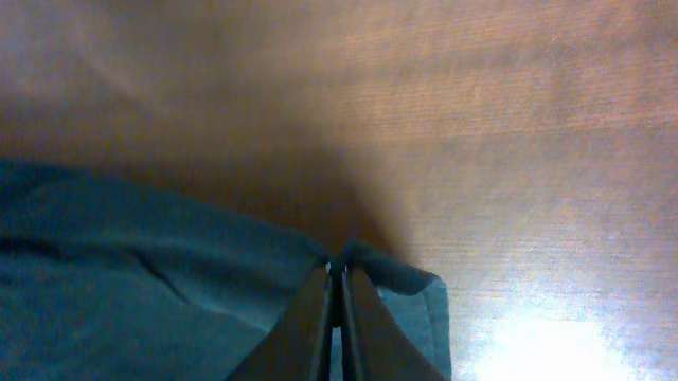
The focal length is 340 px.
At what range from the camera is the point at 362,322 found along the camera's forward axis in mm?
61

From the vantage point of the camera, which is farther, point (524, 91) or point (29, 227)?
point (29, 227)

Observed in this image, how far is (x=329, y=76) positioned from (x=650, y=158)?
0.173m

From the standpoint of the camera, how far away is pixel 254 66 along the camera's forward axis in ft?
0.685

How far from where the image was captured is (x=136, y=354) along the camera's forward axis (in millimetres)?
234

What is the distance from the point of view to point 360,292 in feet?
0.238

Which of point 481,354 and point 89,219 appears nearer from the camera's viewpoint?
point 481,354

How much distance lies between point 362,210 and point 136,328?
0.175 meters

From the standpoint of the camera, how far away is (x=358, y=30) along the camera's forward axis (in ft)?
0.640

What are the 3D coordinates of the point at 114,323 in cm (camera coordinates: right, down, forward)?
(-15.2, 9.2, 23.4)

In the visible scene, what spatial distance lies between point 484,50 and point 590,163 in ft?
0.267

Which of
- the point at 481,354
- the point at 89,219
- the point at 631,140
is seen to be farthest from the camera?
the point at 89,219

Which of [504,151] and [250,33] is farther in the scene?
[250,33]

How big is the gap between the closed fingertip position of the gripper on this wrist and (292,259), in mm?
113

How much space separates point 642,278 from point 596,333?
0.122 feet

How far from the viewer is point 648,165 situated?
0.173 meters

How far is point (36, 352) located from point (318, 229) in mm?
230

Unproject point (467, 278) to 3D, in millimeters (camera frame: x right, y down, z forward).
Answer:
(75, 51, 195)

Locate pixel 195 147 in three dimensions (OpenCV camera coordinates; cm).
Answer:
(-9.0, -2.7, 22.1)

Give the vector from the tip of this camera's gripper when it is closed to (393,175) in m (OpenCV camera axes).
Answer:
(0.033, -0.043, 0.103)

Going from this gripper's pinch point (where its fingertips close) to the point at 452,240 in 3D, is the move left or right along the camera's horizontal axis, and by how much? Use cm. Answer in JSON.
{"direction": "right", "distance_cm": 6.7}

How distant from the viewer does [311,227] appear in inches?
8.26

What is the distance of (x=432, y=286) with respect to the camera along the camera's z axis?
0.647 ft

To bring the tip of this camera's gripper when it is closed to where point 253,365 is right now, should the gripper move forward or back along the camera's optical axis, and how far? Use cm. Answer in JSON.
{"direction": "back", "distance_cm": 4.5}

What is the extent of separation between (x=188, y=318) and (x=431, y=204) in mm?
171

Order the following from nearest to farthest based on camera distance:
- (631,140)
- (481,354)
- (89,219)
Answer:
(631,140) < (481,354) < (89,219)

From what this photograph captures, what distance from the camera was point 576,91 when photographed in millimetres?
177
